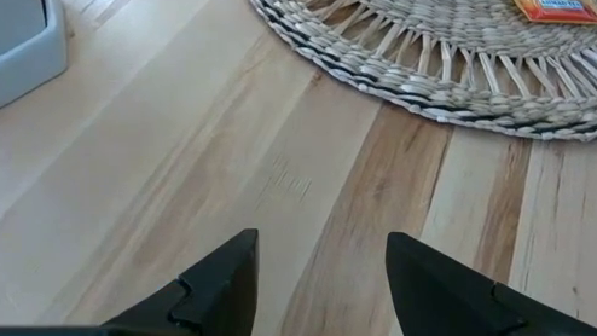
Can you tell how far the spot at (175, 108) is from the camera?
~215 millimeters.
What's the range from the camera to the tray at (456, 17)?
~271 millimeters.
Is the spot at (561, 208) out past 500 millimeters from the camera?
No.
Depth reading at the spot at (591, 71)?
~252 millimeters.
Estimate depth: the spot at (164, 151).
~199 millimeters.
